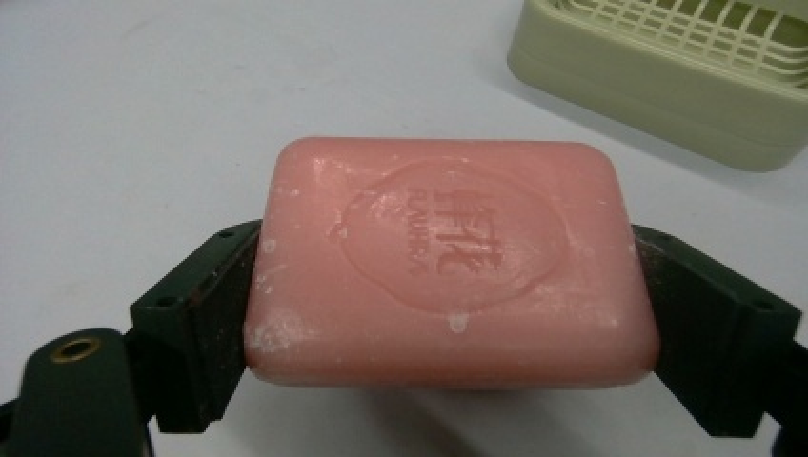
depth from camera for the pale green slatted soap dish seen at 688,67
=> 14.8cm
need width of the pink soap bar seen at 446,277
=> 4.9cm
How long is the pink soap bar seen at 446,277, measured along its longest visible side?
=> 7.1cm
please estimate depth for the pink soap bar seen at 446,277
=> 7.4cm
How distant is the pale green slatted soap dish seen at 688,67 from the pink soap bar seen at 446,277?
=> 13.7cm
